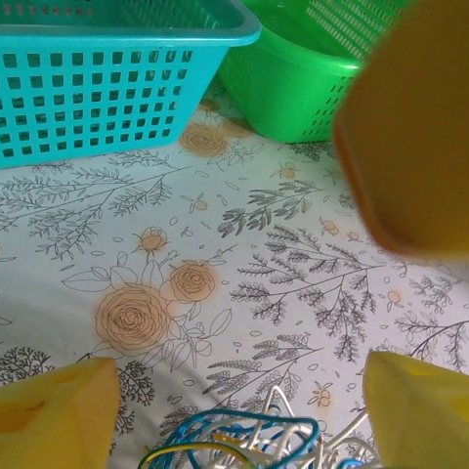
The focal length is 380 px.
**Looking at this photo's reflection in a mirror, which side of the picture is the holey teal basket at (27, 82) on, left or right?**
Right.

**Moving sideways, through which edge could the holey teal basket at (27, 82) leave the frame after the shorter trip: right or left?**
Left.

